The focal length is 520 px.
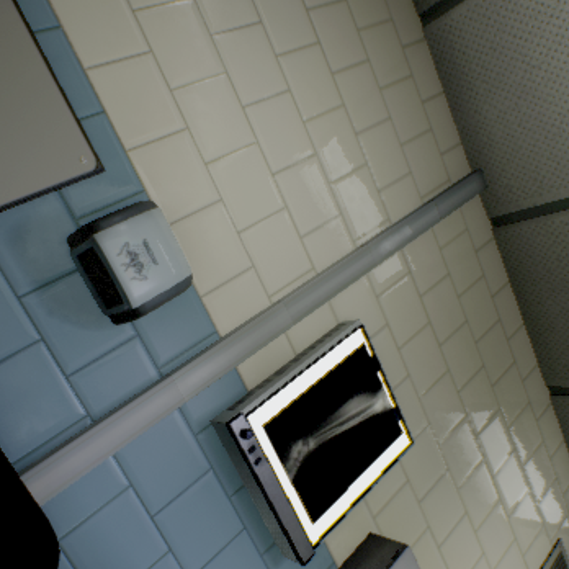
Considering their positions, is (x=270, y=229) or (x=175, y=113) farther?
(x=270, y=229)

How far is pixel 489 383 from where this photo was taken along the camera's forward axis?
8.70 ft

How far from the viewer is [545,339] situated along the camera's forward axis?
9.39 feet

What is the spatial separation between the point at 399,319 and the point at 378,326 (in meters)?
0.14

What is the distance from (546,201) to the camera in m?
2.58

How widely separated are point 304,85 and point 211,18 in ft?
1.40

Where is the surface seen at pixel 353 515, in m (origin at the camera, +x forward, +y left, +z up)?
(1.99, -0.27, -0.92)

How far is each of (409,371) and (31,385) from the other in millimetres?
1554

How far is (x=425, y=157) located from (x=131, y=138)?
4.73ft

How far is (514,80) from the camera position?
2.47m

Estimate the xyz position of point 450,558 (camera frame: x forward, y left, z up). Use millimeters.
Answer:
(2305, -750, -1251)

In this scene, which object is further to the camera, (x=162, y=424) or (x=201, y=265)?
(x=201, y=265)

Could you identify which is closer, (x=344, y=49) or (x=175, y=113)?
(x=175, y=113)

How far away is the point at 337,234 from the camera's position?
2.14 meters

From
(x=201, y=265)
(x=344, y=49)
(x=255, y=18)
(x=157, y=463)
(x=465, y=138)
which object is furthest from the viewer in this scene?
(x=465, y=138)

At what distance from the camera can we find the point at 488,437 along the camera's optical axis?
2592 millimetres

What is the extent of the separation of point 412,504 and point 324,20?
203 centimetres

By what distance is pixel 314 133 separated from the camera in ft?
7.01

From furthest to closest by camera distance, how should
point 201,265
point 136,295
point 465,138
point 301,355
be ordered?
point 465,138
point 301,355
point 201,265
point 136,295

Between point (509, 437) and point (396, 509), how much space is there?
2.94 feet

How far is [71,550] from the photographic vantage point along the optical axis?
4.37 feet

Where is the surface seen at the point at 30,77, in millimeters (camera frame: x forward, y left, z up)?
(1468, 703, 559)

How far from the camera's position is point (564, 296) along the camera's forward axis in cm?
270
